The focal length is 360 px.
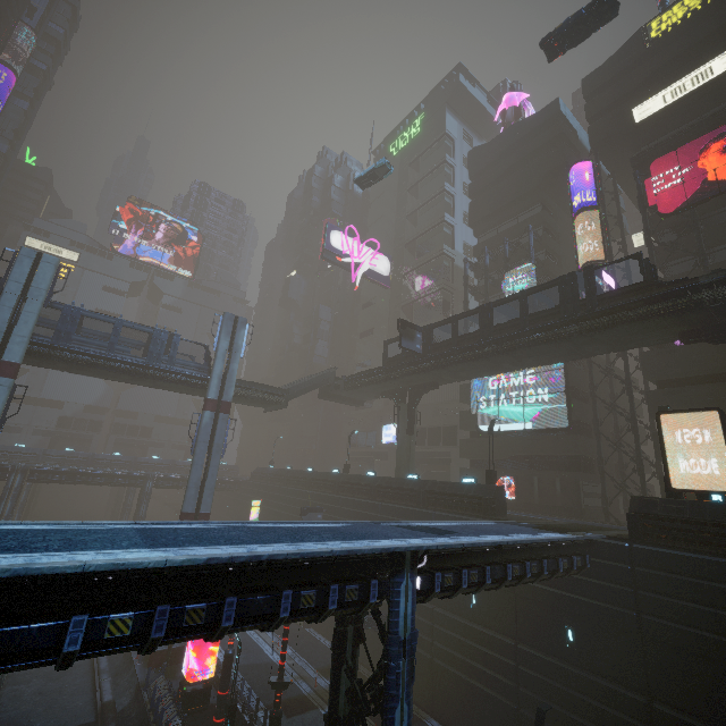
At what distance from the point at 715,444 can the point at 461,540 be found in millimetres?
22003

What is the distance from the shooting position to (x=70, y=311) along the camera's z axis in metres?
27.1

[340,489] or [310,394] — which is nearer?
[340,489]

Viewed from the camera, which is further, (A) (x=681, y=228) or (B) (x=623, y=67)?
(B) (x=623, y=67)

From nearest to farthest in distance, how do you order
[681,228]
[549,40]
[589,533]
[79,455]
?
[589,533] → [549,40] → [681,228] → [79,455]

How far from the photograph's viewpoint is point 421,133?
68.4 m

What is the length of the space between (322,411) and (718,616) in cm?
6193

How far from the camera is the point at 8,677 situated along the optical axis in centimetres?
2481

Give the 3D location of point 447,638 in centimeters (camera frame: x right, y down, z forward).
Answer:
(536, 1744, 2302)

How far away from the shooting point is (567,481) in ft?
96.8

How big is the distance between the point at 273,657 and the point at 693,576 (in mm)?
28245

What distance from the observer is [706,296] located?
17.6 m

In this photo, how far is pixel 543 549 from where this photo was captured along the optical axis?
1519 centimetres

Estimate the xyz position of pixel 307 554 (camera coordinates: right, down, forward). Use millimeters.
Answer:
(-1288, 4476, 8500)

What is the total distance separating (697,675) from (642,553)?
14.3ft

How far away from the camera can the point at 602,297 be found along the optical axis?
69.6 ft

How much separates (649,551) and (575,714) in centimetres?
862

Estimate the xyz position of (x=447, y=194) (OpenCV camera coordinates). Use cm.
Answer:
(1397, -2784, 6000)

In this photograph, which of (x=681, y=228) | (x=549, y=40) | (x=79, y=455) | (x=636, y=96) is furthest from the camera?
(x=79, y=455)

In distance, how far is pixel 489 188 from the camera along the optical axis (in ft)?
150

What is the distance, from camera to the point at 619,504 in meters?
33.8

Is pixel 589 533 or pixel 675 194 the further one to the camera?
pixel 675 194

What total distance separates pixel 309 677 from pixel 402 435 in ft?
64.3
